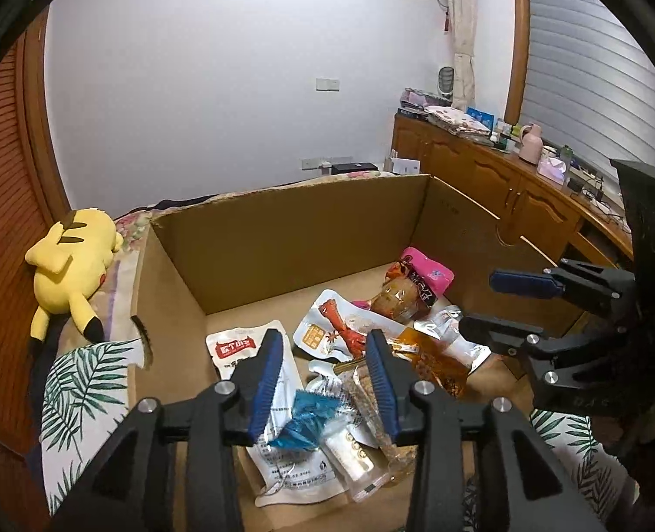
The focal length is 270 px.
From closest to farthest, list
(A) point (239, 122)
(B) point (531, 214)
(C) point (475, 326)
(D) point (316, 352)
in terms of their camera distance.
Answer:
(C) point (475, 326) → (D) point (316, 352) → (B) point (531, 214) → (A) point (239, 122)

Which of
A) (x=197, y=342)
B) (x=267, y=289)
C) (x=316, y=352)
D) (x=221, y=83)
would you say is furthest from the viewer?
(x=221, y=83)

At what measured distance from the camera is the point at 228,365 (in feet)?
0.695

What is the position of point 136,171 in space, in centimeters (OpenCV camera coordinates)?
(-126.6, -63.0, 135.7)

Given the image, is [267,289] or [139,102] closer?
[267,289]

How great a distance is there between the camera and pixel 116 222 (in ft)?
2.730

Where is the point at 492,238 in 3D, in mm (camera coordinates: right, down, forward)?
(167, -28, 232)

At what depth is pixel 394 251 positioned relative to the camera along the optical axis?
0.339m

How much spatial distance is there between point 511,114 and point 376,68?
3.343 feet

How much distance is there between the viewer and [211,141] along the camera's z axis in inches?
58.51

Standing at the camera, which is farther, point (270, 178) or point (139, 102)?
point (270, 178)

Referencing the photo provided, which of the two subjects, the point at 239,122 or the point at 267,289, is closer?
the point at 267,289

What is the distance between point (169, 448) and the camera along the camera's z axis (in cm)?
5.6

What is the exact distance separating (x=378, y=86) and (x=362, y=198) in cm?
192.1

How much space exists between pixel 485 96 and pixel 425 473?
215.8 centimetres

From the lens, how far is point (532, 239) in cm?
107.6

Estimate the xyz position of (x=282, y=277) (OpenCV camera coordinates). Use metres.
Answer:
(-0.048, 0.012, 0.281)

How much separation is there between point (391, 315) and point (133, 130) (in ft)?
5.961

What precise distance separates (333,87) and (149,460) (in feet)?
6.550

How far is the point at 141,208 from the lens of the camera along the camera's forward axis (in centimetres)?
92.8

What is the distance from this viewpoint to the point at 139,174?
4.538 ft

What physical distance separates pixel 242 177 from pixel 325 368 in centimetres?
179.9

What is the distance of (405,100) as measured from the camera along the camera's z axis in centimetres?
171.9
